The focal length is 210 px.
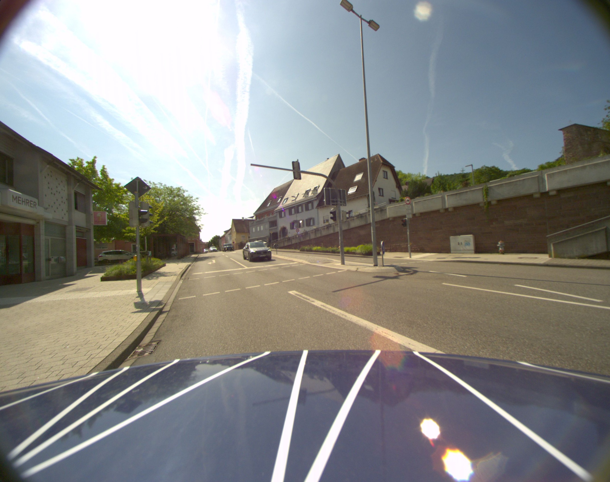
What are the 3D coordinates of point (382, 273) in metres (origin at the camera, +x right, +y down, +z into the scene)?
(3.17, 1.23, 8.88)

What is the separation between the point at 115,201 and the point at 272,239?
3183 cm

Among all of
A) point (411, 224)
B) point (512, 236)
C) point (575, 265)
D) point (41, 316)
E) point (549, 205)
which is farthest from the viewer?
point (411, 224)

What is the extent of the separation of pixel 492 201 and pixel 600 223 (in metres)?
4.55

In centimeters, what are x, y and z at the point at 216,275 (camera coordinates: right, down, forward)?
(-507, 178, 1206)

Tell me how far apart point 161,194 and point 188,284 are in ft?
76.7

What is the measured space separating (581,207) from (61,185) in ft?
89.3

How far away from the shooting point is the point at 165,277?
1137cm

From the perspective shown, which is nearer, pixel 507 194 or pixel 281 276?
pixel 281 276

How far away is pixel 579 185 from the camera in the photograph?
36.6 feet

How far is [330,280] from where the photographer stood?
8.58 m

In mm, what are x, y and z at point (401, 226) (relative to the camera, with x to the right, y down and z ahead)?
(8829, -1536, 19778)

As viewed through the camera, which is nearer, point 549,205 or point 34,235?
point 34,235

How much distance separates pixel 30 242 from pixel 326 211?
31.0 m

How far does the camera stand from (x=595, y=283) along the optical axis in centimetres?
617

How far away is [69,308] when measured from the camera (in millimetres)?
6112

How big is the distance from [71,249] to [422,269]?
18.8 m

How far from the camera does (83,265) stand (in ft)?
40.4

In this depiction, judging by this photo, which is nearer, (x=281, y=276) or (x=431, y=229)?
(x=281, y=276)

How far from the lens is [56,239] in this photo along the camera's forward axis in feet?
34.9

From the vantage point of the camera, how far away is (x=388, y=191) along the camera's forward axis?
30.8 m

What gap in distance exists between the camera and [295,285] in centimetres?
799

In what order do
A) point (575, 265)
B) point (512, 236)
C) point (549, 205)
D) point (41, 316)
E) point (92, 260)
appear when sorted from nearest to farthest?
point (41, 316)
point (575, 265)
point (549, 205)
point (512, 236)
point (92, 260)
